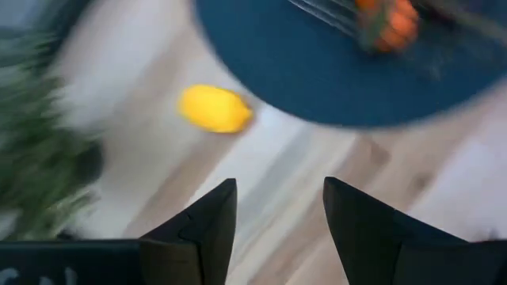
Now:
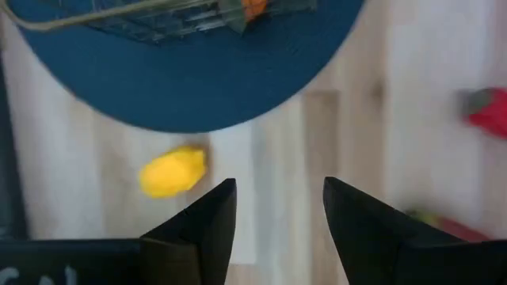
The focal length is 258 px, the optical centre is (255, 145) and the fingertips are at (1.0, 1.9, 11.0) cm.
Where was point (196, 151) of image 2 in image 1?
[245, 107]
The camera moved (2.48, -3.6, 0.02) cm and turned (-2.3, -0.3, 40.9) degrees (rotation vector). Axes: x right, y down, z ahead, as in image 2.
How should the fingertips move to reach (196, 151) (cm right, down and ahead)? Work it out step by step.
In image 1: (245, 107)
Lens distortion: small
Corrected for the turn = (245, 107) rotated by (2.3, 0.3, -40.9) degrees = (220, 113)
Parallax in y = 113 - 151 = -38 px
Pixels from centre = 113 - 145 = -32 px
Depth = (focal length · move down - pixels from centre · move ahead) / parallax = (258 · (-3.6) - (-32) · 0.02) / (-38) = (-928.8 - (-0.64)) / (-38) = -928.16 / (-38) = 24.4 cm
Right of the camera = (x - centre x) · depth / focal length = (196 - 255) · 24.4 / 258 = -5.6 cm
Down from the camera = (y - centre y) · depth / focal length = (151 - 145) · 24.4 / 258 = 0.6 cm
From the fingertips = (right, down, depth) - fingertips = (-5.6, 0.6, 24.4) - (1.0, 1.9, 11.0) = (-6.6, -1.3, 13.4) cm
Is that point where the fingertips would close? no
